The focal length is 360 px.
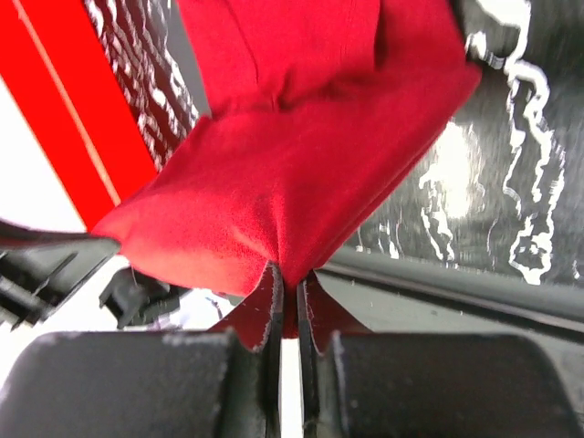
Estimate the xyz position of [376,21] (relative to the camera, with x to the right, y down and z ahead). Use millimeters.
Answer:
(50, -126, 221)

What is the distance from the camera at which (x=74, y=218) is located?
28.96 inches

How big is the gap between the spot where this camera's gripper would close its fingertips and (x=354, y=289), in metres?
0.235

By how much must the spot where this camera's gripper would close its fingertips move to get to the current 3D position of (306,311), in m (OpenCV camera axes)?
(0.004, 0.004, -0.056)

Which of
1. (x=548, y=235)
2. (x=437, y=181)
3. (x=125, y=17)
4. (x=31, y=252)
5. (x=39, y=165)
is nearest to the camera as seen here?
(x=548, y=235)

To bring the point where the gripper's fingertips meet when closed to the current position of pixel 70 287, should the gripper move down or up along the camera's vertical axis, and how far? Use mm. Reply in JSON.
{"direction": "down", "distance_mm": 38}

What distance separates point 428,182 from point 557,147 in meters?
0.081

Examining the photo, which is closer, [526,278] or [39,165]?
[526,278]

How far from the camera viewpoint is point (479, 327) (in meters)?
0.289

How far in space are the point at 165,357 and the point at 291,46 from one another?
281 mm

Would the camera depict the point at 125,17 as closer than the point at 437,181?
No

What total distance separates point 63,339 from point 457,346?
0.123ft

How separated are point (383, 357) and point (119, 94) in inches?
22.45

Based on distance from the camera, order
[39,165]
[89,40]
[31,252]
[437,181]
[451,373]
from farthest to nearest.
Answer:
[39,165], [89,40], [31,252], [437,181], [451,373]

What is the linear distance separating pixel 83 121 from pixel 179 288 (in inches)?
10.44

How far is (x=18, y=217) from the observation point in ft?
2.194

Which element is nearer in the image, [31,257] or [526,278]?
[526,278]

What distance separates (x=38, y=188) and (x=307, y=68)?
657 mm

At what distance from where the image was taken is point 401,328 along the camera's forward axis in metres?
0.349

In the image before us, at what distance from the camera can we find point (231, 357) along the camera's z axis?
4.1 cm

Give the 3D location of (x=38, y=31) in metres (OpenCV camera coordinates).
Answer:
(-0.306, -0.228, 0.421)

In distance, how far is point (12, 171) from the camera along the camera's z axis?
2.143 ft

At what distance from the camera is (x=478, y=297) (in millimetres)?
278

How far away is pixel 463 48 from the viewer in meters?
0.204

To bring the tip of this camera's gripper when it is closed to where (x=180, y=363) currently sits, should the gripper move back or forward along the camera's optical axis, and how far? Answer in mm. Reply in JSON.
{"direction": "back", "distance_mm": 116}

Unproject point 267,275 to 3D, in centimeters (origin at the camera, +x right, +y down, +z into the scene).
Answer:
(-1.0, 1.8, 12.5)

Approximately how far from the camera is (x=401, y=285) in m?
0.326
